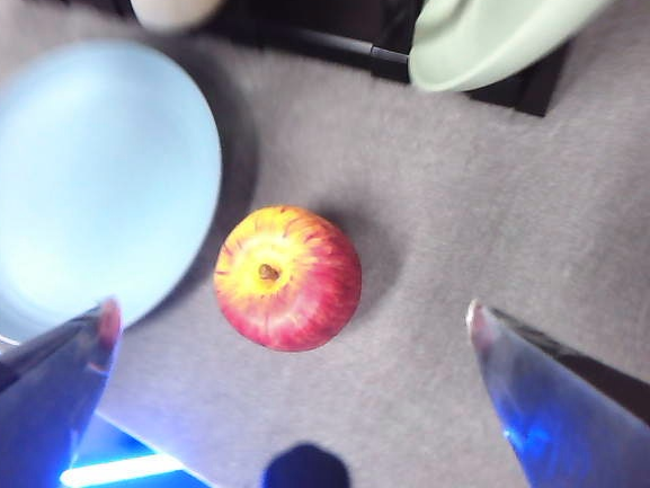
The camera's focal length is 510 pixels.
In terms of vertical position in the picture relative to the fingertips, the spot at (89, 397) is further down.
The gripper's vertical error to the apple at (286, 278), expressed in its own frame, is 35 millimeters down.
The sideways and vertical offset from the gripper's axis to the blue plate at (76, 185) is 148 millimeters to the left and 32 millimeters down.
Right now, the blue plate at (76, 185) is 260 millimeters from the gripper tips.
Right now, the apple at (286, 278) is 92 millimeters from the gripper tips.
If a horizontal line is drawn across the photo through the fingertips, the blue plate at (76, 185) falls above it.
